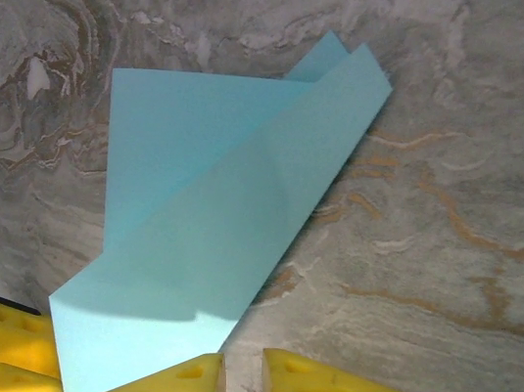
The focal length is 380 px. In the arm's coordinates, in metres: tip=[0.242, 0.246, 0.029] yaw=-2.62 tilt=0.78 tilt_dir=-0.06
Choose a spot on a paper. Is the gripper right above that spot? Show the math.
Paper: pixel (224, 161)
Going straight down, the gripper lands at: (276, 352)
Offset right in the picture ≈ -0.009 m
Offset up in the picture ≈ 0.051 m
Picture right, in the arm's axes = (cos(yaw), sin(yaw)) = (cos(-2.62), sin(-2.62)) = (-0.867, -0.498)
Picture up, in the arm's axes = (-sin(yaw), cos(yaw)) = (0.498, -0.867)
Move = offset right × picture right + offset up × picture up = -0.009 × (-0.867, -0.498) + 0.051 × (0.498, -0.867) = (0.033, -0.040) m
Target = tip + move = (0.242, 0.246) + (0.033, -0.040) = (0.275, 0.206) m
Distance to move = √(0.033² + (-0.040)²) = 0.052 m
Lined up (within 0.02 m)? 0.052 ≥ 0.02, so no
